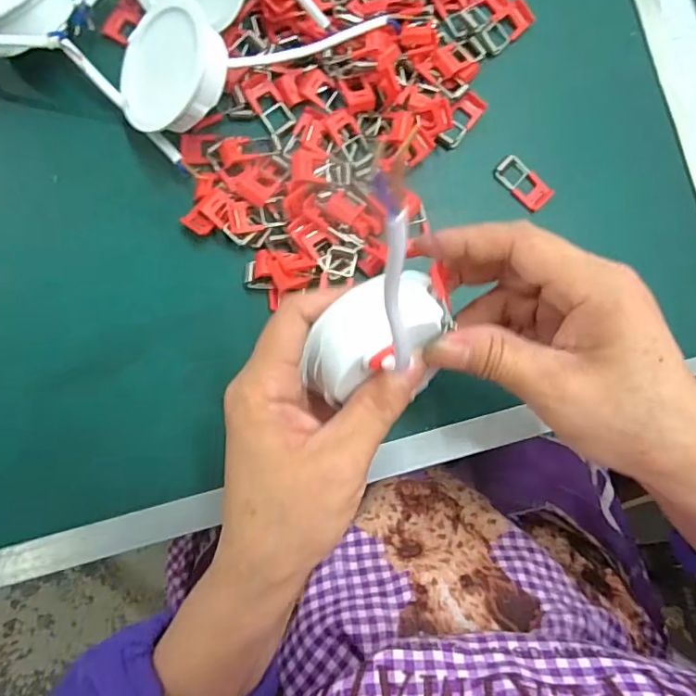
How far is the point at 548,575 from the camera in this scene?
32.3 cm

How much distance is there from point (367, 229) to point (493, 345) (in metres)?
0.13

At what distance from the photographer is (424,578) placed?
12.17 inches

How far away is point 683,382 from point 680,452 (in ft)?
0.08

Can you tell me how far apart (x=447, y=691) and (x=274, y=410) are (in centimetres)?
13.8

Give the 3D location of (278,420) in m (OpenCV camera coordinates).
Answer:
(-0.027, 0.028, 0.206)

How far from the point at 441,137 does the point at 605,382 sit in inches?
7.64

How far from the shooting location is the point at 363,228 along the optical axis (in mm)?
305

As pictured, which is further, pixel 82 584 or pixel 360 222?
pixel 82 584

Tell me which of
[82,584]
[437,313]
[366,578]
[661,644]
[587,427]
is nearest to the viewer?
[587,427]

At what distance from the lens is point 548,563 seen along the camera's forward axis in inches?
13.07

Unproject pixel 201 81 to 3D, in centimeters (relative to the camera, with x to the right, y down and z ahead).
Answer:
(-7.7, -14.1, 27.4)

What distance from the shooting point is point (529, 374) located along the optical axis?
203mm

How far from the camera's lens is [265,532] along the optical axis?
20.0cm

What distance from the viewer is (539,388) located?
201mm

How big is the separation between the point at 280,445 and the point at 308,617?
0.16m

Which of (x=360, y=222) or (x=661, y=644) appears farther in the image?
(x=661, y=644)

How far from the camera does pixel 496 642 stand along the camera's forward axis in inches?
9.65

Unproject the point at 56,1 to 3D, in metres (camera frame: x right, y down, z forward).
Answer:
(-0.163, -0.196, 0.292)

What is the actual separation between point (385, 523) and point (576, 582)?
12.3cm

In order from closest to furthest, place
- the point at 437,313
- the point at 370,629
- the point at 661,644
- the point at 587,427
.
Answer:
the point at 587,427, the point at 437,313, the point at 370,629, the point at 661,644

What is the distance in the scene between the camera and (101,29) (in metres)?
0.32

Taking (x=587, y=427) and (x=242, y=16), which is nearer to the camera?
(x=587, y=427)
